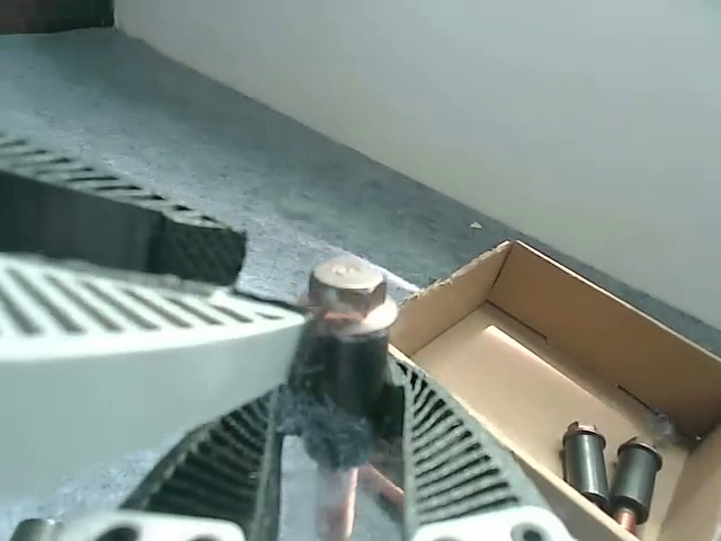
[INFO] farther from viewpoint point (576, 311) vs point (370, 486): point (576, 311)
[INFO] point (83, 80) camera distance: 51.7 centimeters
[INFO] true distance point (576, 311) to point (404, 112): 26.3 centimeters
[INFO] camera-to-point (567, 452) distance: 25.7 centimeters
